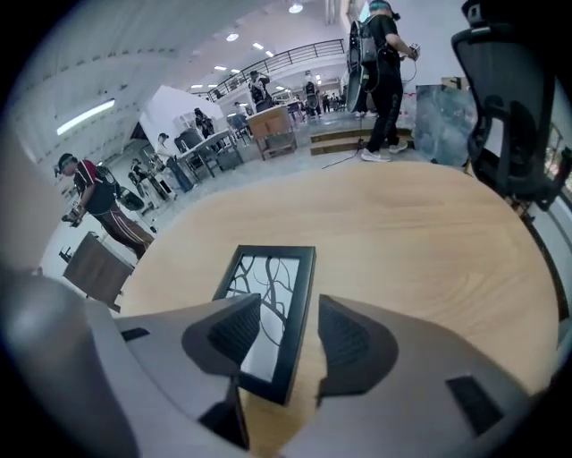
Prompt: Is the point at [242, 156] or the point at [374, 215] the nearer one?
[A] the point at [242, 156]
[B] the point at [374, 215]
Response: B

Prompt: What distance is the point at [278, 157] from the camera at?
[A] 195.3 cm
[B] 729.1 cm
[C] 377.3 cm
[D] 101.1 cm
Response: A

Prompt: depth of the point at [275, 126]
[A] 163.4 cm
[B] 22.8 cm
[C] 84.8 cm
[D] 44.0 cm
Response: A

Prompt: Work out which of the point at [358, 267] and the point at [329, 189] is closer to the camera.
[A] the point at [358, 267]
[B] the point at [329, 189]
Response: A

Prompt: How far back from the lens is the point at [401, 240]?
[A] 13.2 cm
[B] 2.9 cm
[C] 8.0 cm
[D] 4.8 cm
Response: A

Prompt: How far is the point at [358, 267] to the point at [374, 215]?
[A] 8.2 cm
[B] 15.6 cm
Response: A

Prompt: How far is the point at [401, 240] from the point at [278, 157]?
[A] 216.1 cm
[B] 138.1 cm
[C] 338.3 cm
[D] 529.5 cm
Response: A

